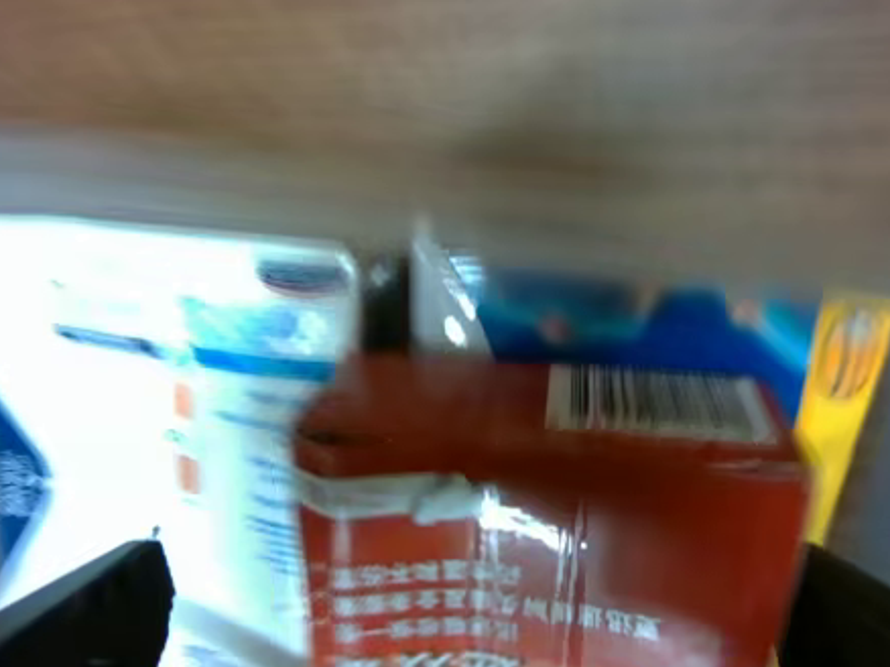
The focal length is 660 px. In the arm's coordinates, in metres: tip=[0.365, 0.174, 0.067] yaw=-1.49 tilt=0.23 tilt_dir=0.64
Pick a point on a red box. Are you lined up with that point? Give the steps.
Red box: pixel (553, 509)
Spot straight below the gripper: (458, 579)
Offset right in the image ≈ 0.013 m
Offset up in the image ≈ 0.014 m
Image right, in the arm's axes = (cos(yaw), sin(yaw)) = (cos(-1.49), sin(-1.49)) = (0.081, -0.997)
Image up, in the arm's axes = (-sin(yaw), cos(yaw)) = (0.997, 0.081)
Move = offset right * image right + offset up * image up = 0.013 * (0.081, -0.997) + 0.014 * (0.997, 0.081) = (0.015, -0.012) m
Target = tip + move = (0.365, 0.174) + (0.015, -0.012) = (0.380, 0.162) m
Distance to move = sqrt(0.015^2 + (-0.012)^2) = 0.019 m
Lined up (within 0.02 m)? 0.019 < 0.02, so yes
